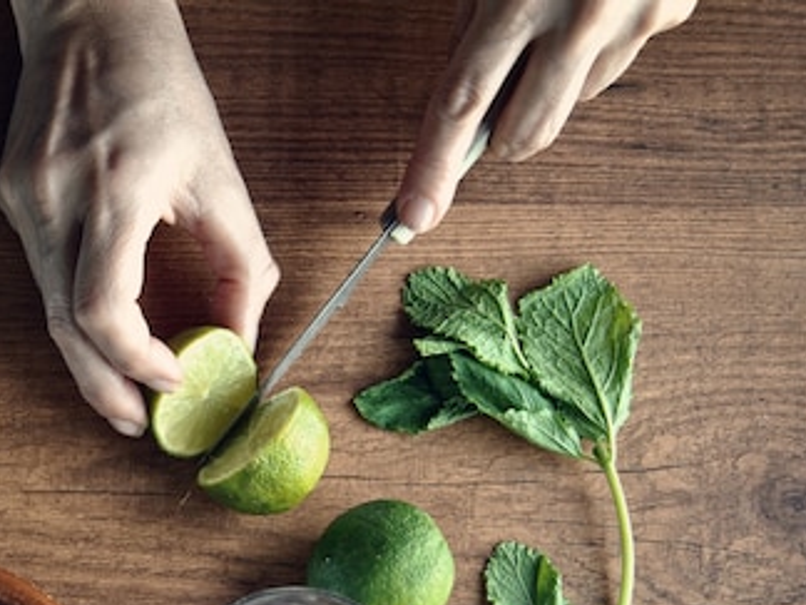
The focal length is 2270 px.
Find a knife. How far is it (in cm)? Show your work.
Location: (356, 275)
Edge pixels: (257, 399), (488, 123)
Span in the image = √((488 - 257)² + (399 - 123)²) = 360 px
Actual span ≈ 12.2 cm
Depth = focal length × actual span / span in the image = 2270 × 12.2 / 360 = 76.9 cm
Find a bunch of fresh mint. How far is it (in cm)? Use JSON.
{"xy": [583, 422], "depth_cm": 79.4}
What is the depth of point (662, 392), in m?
0.806
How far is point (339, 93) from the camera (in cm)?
79.8
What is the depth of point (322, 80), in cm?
79.8
